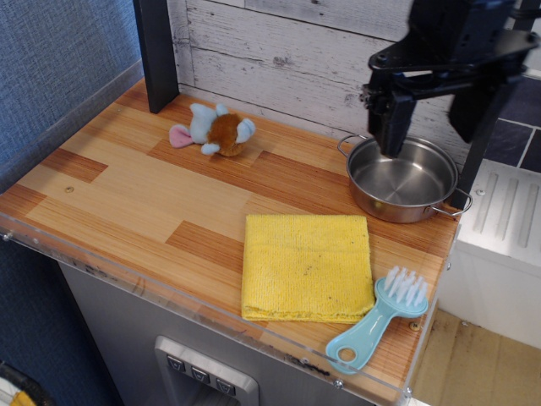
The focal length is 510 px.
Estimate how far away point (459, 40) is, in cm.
25.5
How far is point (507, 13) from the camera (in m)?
0.250
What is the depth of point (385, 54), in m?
0.270
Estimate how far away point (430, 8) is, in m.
0.268
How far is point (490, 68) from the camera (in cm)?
29.7
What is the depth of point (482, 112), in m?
0.307
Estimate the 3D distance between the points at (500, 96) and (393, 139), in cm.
6.6
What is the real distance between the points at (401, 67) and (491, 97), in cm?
6.9
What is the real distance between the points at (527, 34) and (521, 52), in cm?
1.6
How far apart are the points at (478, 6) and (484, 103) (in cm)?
7.6
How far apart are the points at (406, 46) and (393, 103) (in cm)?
3.1
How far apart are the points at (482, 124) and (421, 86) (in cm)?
5.7
